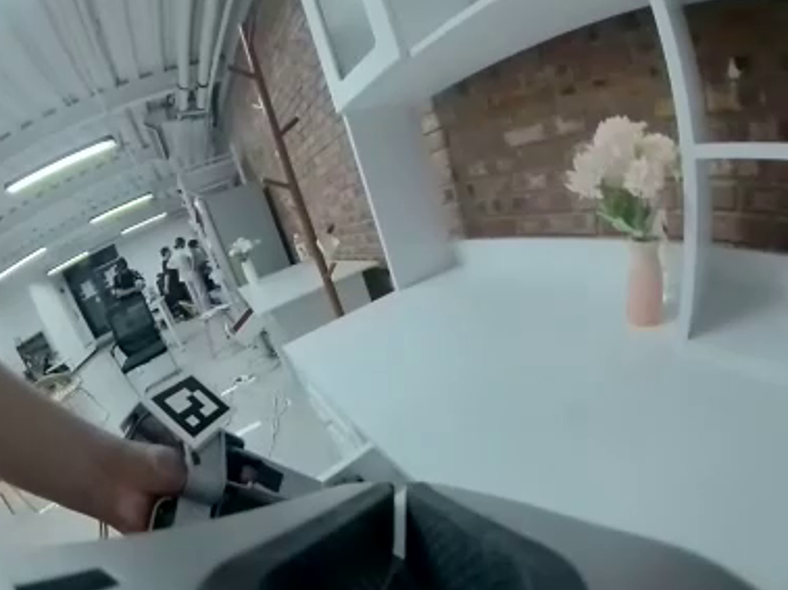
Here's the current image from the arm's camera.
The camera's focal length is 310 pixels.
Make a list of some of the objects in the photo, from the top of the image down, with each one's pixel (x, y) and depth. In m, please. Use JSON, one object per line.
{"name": "white flower bouquet", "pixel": [626, 167], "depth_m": 0.287}
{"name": "pink vase", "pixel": [645, 274], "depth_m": 0.379}
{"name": "black office chair", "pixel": [136, 334], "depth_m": 2.982}

